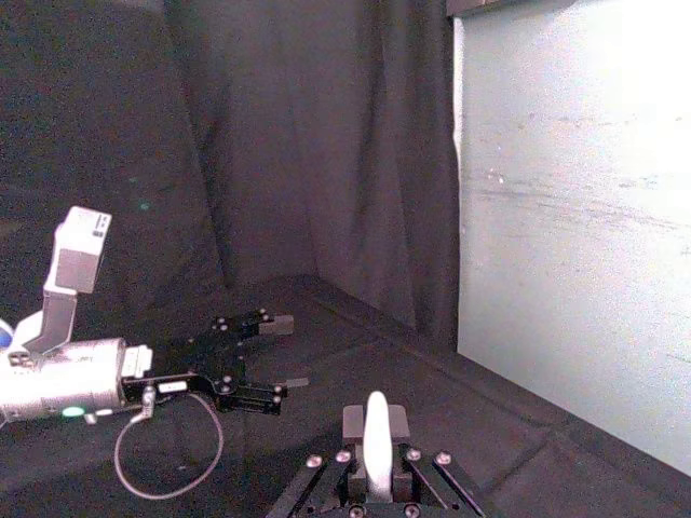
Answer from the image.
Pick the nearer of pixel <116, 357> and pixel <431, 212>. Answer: Depth-wise, of pixel <116, 357> and pixel <431, 212>, the nearer is pixel <116, 357>.
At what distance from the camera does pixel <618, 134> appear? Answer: Pixel <618, 134> is at a depth of 61.8 centimeters.
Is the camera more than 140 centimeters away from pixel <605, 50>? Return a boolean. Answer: false
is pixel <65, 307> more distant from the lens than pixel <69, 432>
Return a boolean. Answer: false
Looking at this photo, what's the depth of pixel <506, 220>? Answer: In this image, the depth of pixel <506, 220> is roughly 81.1 centimeters.
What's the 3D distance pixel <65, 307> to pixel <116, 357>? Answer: In the real scene, pixel <65, 307> and pixel <116, 357> are separated by 7.5 centimeters, point to point.
